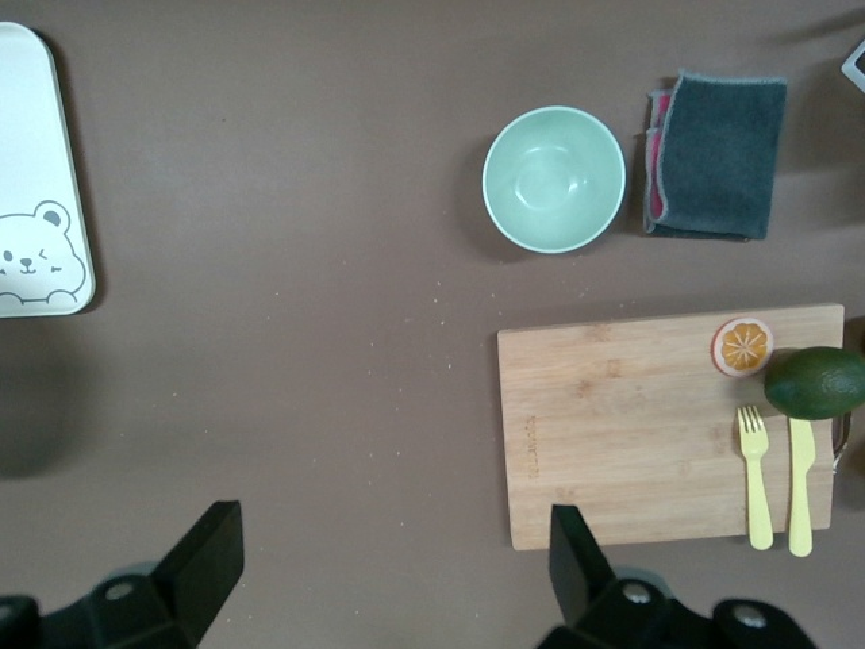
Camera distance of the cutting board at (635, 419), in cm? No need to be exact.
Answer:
It's roughly 52 cm from the lens.
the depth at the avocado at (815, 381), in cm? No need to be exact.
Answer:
That's 45 cm.
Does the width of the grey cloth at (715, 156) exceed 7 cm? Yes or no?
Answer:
Yes.
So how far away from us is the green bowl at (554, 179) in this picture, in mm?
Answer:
Somewhere near 475 mm.
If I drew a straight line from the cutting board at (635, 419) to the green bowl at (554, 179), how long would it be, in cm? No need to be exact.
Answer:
Estimated: 25 cm.
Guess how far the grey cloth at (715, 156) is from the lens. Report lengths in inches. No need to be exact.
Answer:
Roughly 18 in from the viewpoint.
